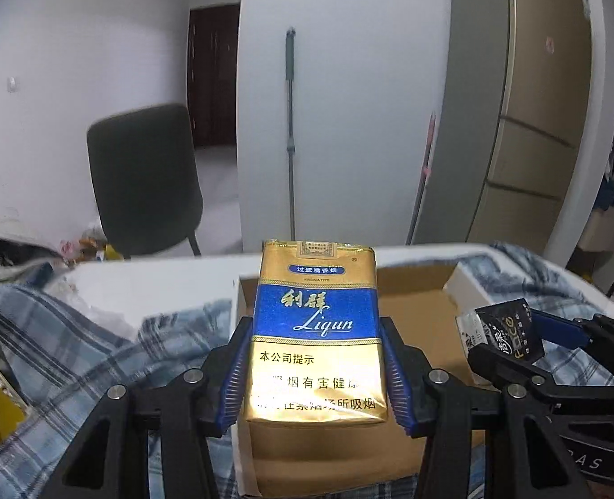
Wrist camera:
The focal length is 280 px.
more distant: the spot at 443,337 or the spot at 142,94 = the spot at 142,94
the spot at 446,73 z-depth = 0.986 m
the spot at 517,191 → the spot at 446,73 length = 0.657 m
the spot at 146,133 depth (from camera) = 0.679 m
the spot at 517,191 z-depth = 0.811 m
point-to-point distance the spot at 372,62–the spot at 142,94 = 2.371 m
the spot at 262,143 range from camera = 1.192 m
